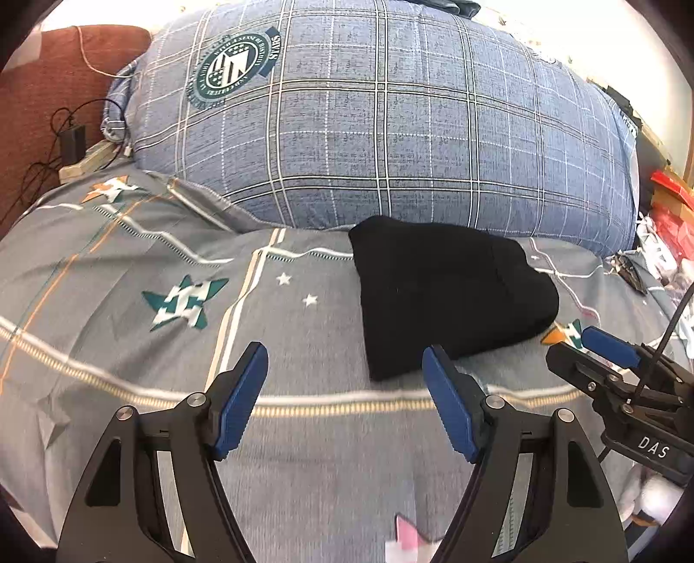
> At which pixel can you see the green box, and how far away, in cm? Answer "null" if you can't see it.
null
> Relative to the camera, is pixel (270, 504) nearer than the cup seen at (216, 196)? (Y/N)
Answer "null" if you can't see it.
null
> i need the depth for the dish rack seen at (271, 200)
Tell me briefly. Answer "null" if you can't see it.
null
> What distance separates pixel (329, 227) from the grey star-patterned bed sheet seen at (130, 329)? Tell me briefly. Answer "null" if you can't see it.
It's about 31.5 cm.
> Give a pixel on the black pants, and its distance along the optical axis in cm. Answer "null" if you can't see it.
(447, 295), 21.7 cm
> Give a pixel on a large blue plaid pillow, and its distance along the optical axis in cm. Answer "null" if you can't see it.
(382, 121), 34.0 cm
